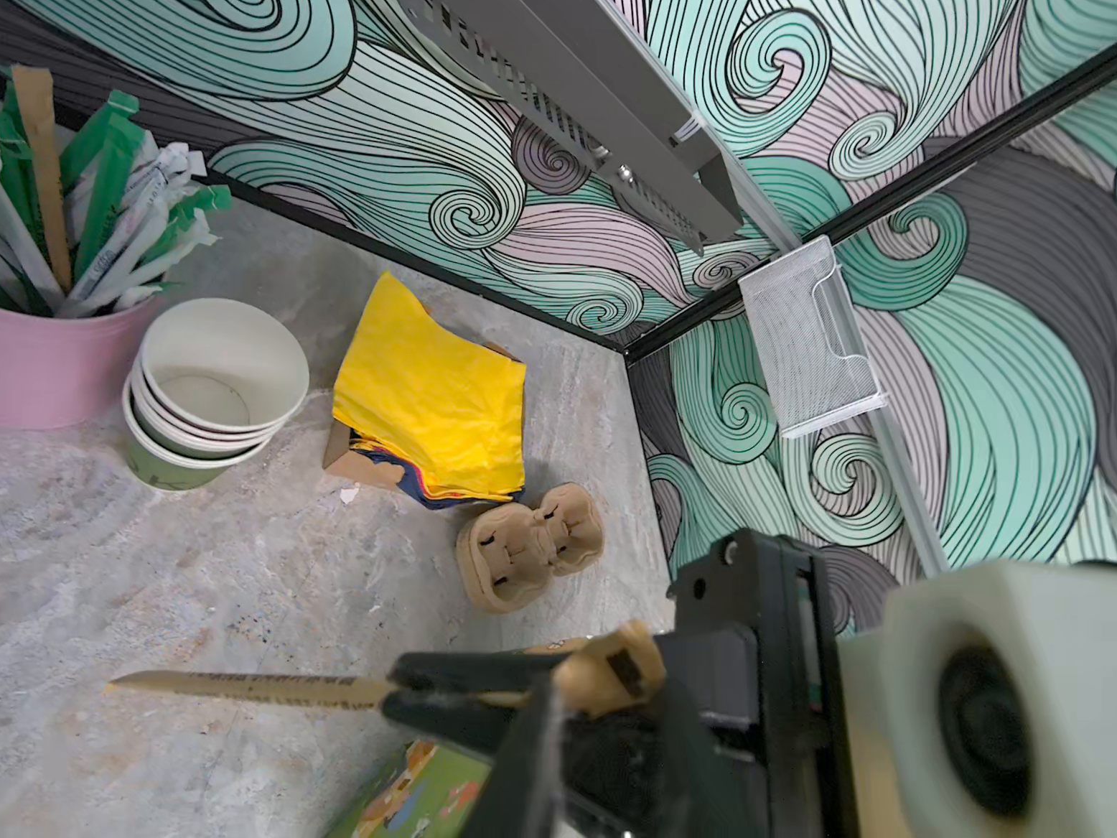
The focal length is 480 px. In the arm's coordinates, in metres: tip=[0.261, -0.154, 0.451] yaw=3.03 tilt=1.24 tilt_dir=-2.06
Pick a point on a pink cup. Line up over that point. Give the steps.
Pink cup: pixel (65, 381)
Going straight down, the gripper lands at: (155, 750)
Offset right in the image ≈ -0.142 m
Offset up in the image ≈ 0.185 m
Image right, in the arm's axes = (cos(yaw), sin(yaw)) = (cos(3.03), sin(3.03)) = (-0.994, 0.111)
Image up, in the arm's axes = (-sin(yaw), cos(yaw)) = (-0.111, -0.994)
Move = offset right * image right + offset up * image up = -0.142 * (-0.994, 0.111) + 0.185 * (-0.111, -0.994) = (0.121, -0.200) m
Goal = tip + move = (0.261, -0.154) + (0.121, -0.200) = (0.382, -0.354) m
Length of the move = sqrt(0.121^2 + (-0.200)^2) = 0.234 m
Lined up before moving (within 0.02 m)? 0.234 >= 0.02, so no
